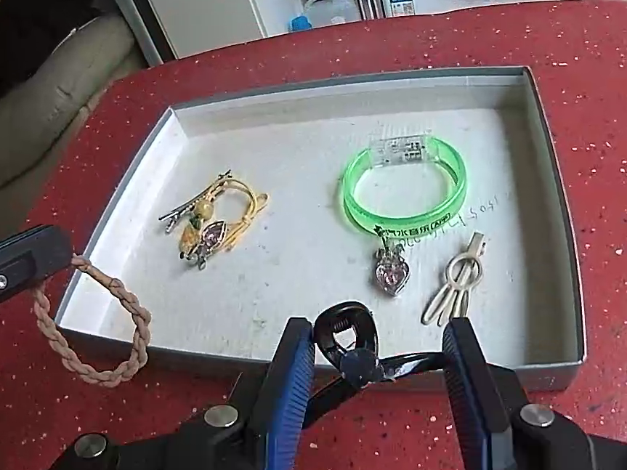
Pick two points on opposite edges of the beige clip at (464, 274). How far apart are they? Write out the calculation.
Physical size ≈ 5.2 cm
Edge pixels: (439, 325), (484, 237)
Size in pixels = √((484 − 439)² + (325 − 237)²) = 99 px
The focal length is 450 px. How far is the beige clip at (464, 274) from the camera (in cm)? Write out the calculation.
Distance = focal length × physical size ÷ size in pixels = 450 × 5.2 ÷ 99 = 23.6 cm
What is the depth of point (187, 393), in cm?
21.9
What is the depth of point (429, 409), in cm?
19.4
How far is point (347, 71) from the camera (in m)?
0.388
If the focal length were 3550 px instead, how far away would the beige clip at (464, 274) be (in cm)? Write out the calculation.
Distance = focal length × physical size ÷ size in pixels = 3550 × 5.2 ÷ 99 = 186.5 cm
